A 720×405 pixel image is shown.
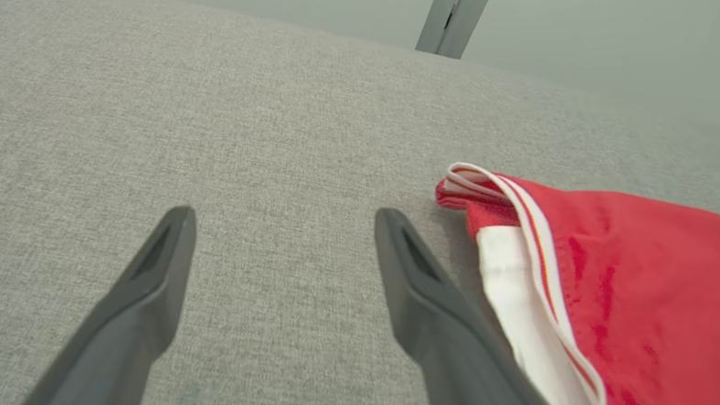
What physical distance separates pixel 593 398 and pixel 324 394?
0.087m

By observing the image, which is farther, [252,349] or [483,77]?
[483,77]

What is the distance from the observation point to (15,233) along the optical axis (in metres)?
0.155

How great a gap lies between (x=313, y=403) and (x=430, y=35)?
66.1 cm

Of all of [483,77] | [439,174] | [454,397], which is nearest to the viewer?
[454,397]

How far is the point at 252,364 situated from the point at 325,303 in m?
0.039

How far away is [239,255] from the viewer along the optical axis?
0.181 meters

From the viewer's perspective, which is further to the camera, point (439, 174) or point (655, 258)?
point (439, 174)

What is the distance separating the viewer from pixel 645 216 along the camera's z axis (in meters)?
0.230

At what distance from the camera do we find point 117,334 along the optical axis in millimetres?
66

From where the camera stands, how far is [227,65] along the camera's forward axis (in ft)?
0.947

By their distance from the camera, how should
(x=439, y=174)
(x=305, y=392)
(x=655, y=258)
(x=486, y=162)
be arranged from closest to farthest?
1. (x=305, y=392)
2. (x=655, y=258)
3. (x=439, y=174)
4. (x=486, y=162)

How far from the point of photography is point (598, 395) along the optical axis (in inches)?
6.22

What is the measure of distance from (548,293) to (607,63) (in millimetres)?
706

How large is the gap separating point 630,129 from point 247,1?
1.697ft

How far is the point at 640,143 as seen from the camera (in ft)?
1.195

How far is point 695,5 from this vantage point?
71.0 centimetres

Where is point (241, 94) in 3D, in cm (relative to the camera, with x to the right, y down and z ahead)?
(-7.2, -6.7, 26.6)

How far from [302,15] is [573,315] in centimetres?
60.8

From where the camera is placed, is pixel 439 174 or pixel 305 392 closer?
pixel 305 392

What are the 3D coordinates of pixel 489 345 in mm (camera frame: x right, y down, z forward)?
(20, 23, 75)

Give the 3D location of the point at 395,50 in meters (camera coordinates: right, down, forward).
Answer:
(0.029, -0.129, 0.385)

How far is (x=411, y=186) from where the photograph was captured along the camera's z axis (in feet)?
0.805
